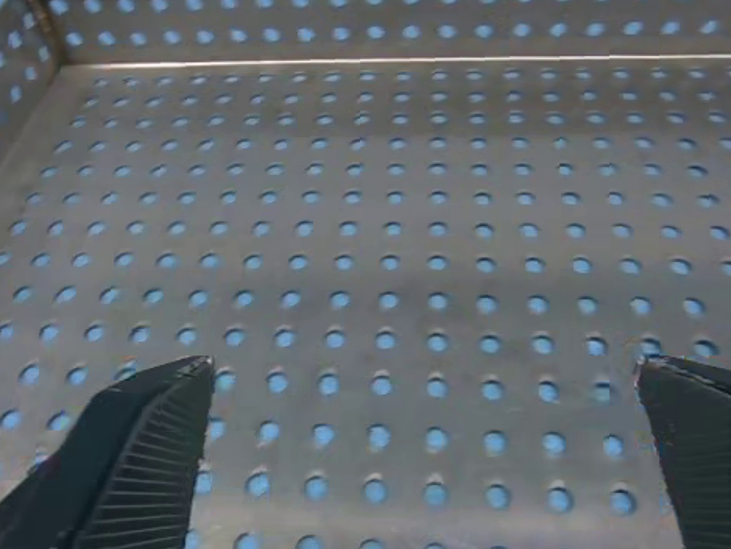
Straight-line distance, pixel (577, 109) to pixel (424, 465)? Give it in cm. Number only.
18.7
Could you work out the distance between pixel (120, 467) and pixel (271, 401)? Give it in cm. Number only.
14.1
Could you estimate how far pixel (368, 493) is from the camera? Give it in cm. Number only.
18.4
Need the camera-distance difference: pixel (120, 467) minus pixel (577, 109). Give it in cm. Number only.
-22.5
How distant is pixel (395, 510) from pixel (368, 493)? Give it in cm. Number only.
1.0
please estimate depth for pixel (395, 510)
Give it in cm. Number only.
18.0
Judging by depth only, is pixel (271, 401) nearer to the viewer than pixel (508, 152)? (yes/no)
Yes.
